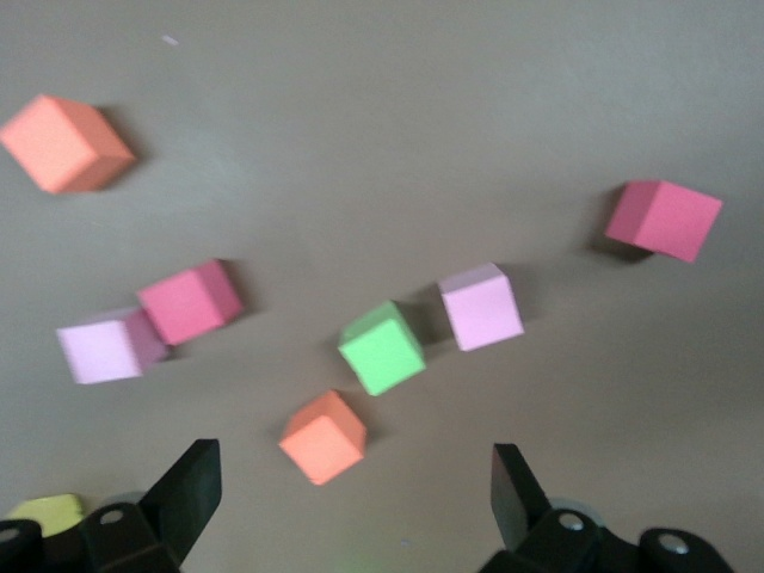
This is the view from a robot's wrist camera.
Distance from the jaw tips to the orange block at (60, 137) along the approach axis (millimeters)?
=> Roughly 249 mm.
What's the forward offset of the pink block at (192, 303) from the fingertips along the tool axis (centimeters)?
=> Roughly 27.6 cm.
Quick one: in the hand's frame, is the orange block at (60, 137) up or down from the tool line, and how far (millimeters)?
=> 174 mm up.
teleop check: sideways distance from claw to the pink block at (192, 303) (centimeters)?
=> 17.3 cm left.
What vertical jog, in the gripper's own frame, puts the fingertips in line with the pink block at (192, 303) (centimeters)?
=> 2.6 cm up.
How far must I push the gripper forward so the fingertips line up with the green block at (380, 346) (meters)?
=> Roughly 0.282 m.
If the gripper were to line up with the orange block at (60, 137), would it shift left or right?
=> Left.
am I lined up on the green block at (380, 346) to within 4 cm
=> Yes.
